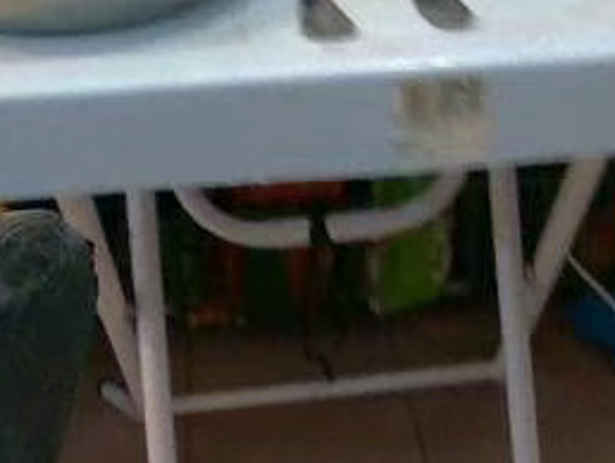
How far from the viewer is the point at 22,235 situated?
89 mm

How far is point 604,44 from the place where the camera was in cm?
33.7

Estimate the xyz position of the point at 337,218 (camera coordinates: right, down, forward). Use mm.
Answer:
(30, -13, 980)

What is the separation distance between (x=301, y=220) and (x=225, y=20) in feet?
1.908

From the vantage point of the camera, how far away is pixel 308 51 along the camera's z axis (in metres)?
0.341

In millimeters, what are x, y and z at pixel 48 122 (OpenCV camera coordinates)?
(-87, -36, 324)

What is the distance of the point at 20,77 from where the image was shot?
1.087ft

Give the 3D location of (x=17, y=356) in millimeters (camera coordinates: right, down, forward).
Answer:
(-23, 10, 79)

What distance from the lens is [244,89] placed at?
0.324 m

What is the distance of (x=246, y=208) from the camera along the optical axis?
99.1cm

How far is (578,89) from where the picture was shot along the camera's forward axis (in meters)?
0.333

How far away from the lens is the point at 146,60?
0.339 metres

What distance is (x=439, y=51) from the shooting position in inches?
13.20
